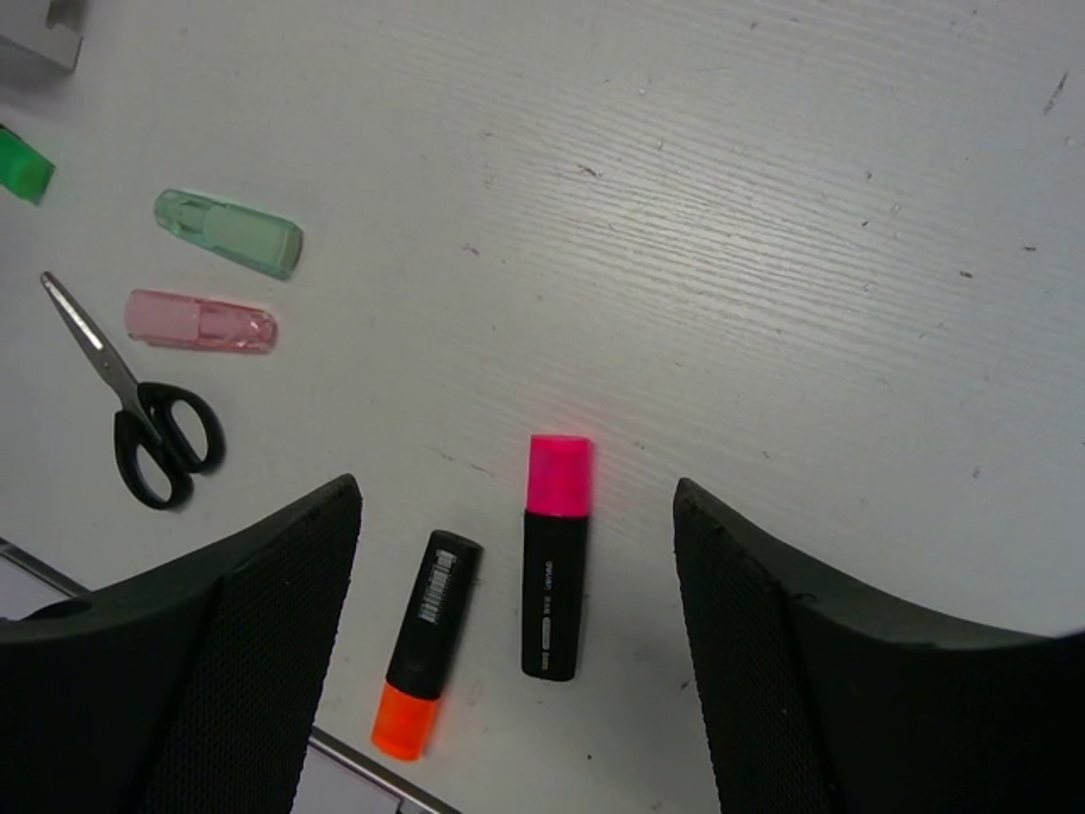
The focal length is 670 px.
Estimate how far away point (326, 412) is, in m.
0.32
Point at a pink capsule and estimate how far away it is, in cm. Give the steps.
Position in the image: (172, 321)
Edge pixels: (197, 348), (203, 300)
Span in the image = √((203 − 197)² + (348 − 300)²) = 48 px
Physical span ≈ 2.5 cm
Distance = focal length × physical span ÷ span in the image = 670 × 2.5 ÷ 48 = 34.9 cm
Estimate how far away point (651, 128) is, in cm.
27.5
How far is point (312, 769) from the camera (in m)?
0.33
